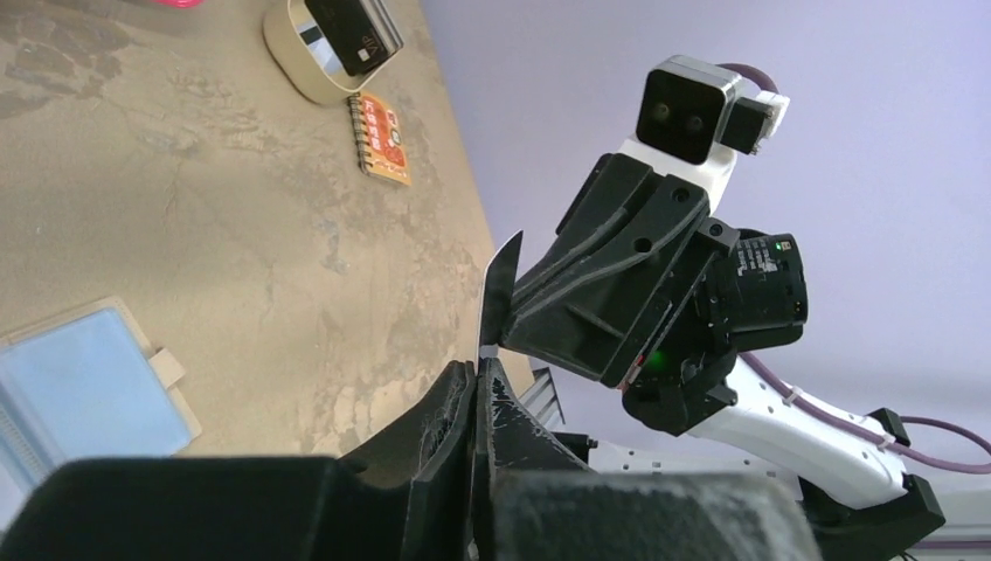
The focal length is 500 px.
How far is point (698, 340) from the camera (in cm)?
32.3
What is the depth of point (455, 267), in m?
0.679
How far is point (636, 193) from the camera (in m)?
0.235
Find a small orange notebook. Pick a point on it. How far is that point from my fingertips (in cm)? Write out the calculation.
Where the fingertips would meet: pixel (476, 370), depth ≈ 14.8 cm
Small orange notebook: pixel (383, 160), depth ≈ 57.6 cm
Ahead = object depth - fingertip depth = 57.6 - 14.8 = 42.8 cm
Right of the fingertips ≈ -12.9 cm
Down from the fingertips ≈ -16.8 cm
Total distance = sqrt(ahead^2 + right^2 + down^2) = sqrt(42.8^2 + (-12.9)^2 + (-16.8)^2) = 47.8 cm
